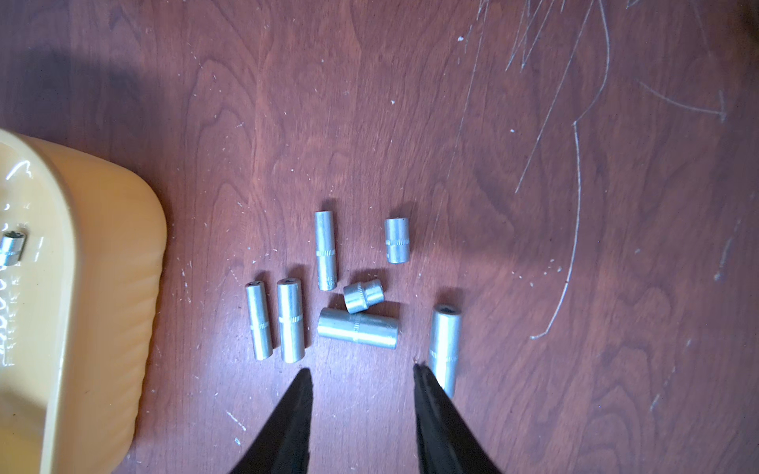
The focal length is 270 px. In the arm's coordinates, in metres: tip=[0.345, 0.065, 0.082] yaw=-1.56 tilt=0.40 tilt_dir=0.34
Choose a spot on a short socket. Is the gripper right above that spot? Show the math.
Short socket: at (362, 295)
Going straight down, the gripper lands at: (384, 317)
Error right in the picture ≈ -0.013 m
Error up in the picture ≈ 0.012 m
Picture right, in the arm's axes = (cos(yaw), sin(yaw)) = (cos(-1.56), sin(-1.56)) = (0.011, -1.000)
Picture up, in the arm's axes = (-sin(yaw), cos(yaw)) = (1.000, 0.011)
Move = error right × picture right + error up × picture up = -0.013 × (0.011, -1.000) + 0.012 × (1.000, 0.011) = (0.012, 0.013) m
Goal = tip + move = (0.345, 0.065) + (0.012, 0.013) = (0.357, 0.078) m
Distance to move = √(0.012² + 0.013²) = 0.018 m
Lined up (within 0.02 m)? 0.018 < 0.02, so yes
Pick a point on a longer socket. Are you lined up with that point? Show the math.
Longer socket: at (322, 218)
Going straight down, the gripper lands at: (384, 317)
Error right in the picture ≈ -0.037 m
Error up in the picture ≈ 0.053 m
Picture right, in the arm's axes = (cos(yaw), sin(yaw)) = (cos(-1.56), sin(-1.56)) = (0.011, -1.000)
Picture up, in the arm's axes = (-sin(yaw), cos(yaw)) = (1.000, 0.011)
Move = error right × picture right + error up × picture up = -0.037 × (0.011, -1.000) + 0.053 × (1.000, 0.011) = (0.053, 0.038) m
Goal = tip + move = (0.345, 0.065) + (0.053, 0.038) = (0.398, 0.103) m
Distance to move = √(0.053² + 0.038²) = 0.065 m
Lined up (within 0.02 m)? 0.065 ≥ 0.02, so no
